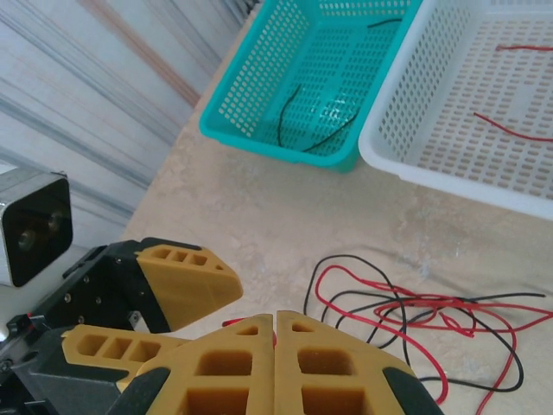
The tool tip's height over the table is 35.4 centimetres.
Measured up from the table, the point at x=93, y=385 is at 34.5 centimetres.
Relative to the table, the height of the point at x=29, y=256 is 36.1 centimetres.
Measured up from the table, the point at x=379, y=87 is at 10.5 centimetres.
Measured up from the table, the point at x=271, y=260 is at 0.0 centimetres.
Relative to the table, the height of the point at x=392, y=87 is 10.1 centimetres.
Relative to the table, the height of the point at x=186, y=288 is 28.1 centimetres.
